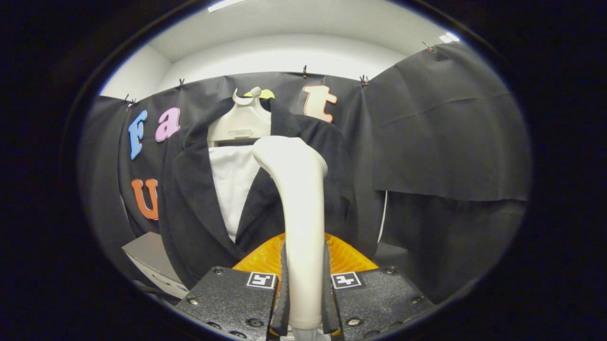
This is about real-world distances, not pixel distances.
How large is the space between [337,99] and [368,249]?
1.013 m

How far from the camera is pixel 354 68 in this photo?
76.2 cm

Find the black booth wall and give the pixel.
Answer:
(450, 142)

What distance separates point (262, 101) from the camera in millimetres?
275

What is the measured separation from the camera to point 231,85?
2.062ft

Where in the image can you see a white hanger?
(242,123)

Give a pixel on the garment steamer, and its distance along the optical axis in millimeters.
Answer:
(298, 199), 107 millimeters

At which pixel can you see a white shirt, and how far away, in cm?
[232, 184], 22.9 cm

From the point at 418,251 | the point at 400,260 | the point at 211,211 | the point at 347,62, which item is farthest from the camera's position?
the point at 347,62

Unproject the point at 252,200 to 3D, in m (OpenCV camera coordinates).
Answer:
(-0.082, 0.047, 0.212)

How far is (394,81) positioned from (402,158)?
43.9cm

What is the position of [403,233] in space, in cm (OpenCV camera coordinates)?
(51.3, 37.3, 63.2)

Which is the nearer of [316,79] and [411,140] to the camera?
[411,140]

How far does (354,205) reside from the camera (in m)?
0.272

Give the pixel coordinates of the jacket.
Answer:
(189, 199)

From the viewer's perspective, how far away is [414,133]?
48.5cm

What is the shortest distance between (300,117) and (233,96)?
156 mm

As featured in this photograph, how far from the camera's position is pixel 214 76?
603 mm

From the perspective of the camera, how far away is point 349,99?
2.512 feet

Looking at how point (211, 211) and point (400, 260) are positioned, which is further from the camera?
point (400, 260)

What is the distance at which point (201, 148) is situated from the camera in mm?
217

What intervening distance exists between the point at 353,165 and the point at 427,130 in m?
0.439
